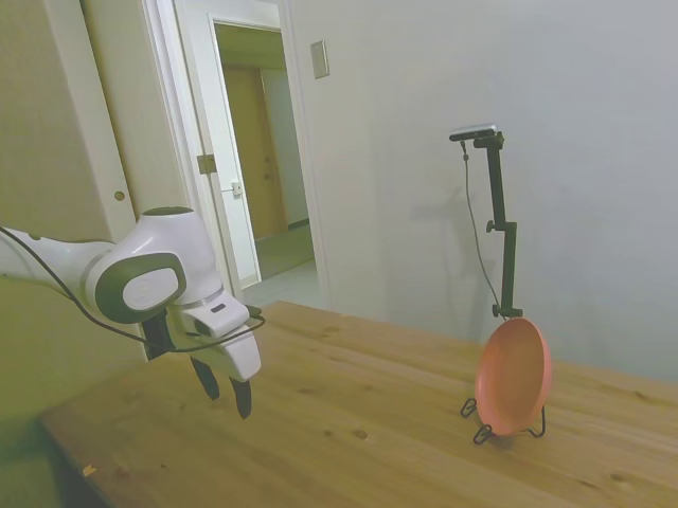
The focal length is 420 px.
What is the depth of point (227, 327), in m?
0.580
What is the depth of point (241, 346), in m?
0.592
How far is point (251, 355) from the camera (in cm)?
60.5
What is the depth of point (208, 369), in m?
0.716
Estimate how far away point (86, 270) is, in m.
0.530
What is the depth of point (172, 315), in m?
0.612
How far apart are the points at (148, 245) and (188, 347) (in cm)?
22.3
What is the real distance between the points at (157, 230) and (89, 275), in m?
0.097
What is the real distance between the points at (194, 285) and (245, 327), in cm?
9.5
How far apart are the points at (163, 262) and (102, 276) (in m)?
0.070
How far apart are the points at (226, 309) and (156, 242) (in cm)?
13.5
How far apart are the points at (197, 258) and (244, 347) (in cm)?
14.2
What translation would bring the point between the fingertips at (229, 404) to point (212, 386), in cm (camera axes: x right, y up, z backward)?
-3.4, 2.5, -1.7
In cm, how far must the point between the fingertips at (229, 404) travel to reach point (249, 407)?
5.1
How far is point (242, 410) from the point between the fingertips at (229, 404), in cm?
5.4
